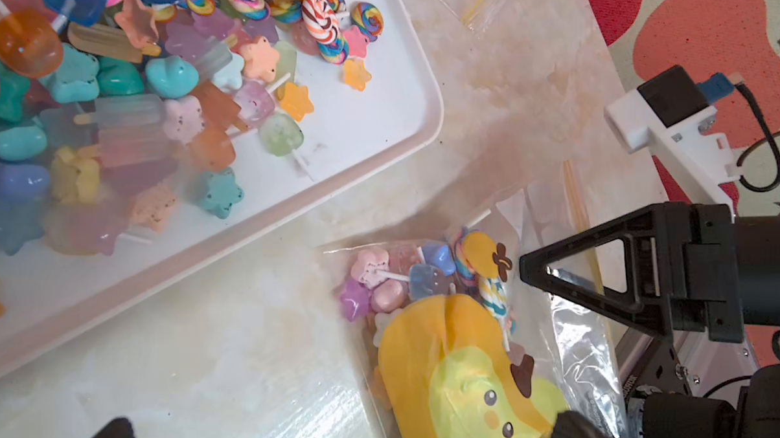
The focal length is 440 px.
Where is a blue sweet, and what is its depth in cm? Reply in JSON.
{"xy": [170, 74], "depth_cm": 19.1}
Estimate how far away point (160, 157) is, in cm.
19.3
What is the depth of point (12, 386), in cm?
16.4
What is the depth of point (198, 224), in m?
0.211
